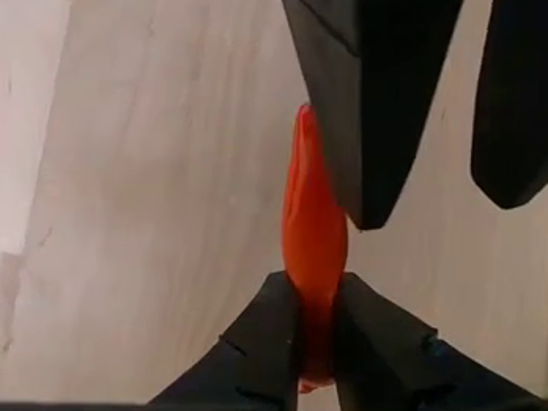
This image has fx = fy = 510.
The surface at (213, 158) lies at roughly 17.6 cm from the camera.
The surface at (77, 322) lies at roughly 15.8 cm from the camera.
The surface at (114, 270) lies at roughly 16.3 cm from the camera.
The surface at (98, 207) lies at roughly 16.6 cm from the camera.
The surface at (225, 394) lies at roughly 5.9 cm from the camera.
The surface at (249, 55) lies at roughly 18.5 cm from the camera.
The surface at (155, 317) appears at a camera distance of 16.3 cm.
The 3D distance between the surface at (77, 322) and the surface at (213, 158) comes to 6.9 cm.
